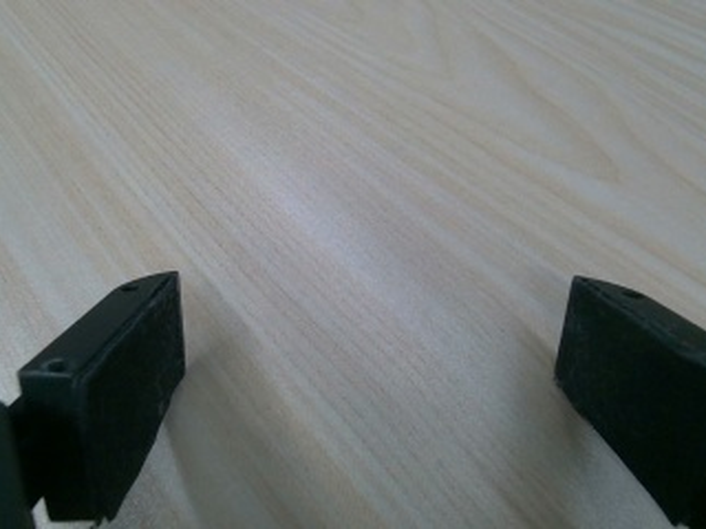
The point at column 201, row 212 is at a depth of 12.2 centimetres.
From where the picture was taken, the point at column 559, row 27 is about 16.4 centimetres away.
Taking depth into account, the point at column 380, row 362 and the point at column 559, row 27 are 13.3 centimetres apart.
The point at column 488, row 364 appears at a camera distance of 10.7 centimetres.
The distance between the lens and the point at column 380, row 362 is 10.6 centimetres.
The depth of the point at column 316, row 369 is 10.4 centimetres.
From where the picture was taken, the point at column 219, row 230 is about 12.0 centimetres away.
